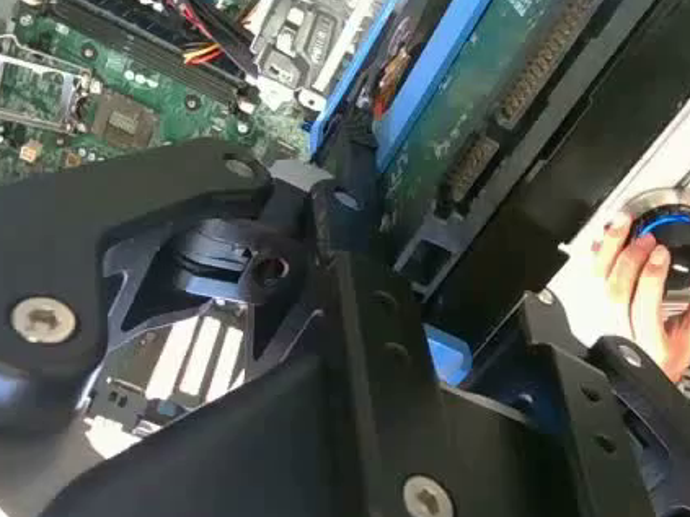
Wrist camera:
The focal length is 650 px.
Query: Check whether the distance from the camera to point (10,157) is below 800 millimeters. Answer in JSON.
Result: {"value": true}
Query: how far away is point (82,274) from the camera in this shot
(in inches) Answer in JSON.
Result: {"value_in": 2.9}
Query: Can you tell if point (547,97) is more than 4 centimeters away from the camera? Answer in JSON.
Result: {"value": true}
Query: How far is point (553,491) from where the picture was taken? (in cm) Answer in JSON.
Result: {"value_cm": 8.0}
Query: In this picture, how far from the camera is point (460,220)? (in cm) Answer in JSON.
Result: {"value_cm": 11.3}
